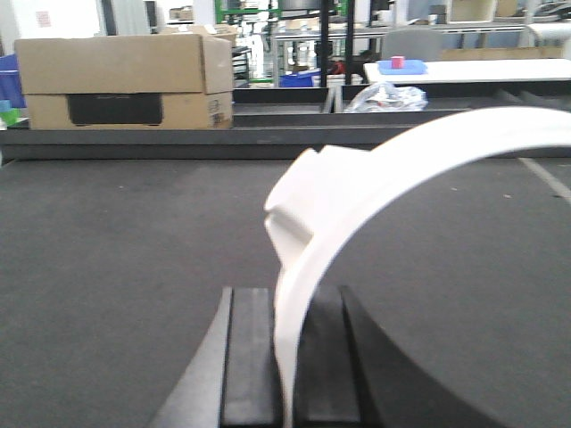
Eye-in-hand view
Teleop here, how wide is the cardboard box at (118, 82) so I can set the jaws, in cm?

21.2

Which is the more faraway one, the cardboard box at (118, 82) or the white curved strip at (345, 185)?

cardboard box

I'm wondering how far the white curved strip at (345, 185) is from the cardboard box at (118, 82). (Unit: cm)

107.7

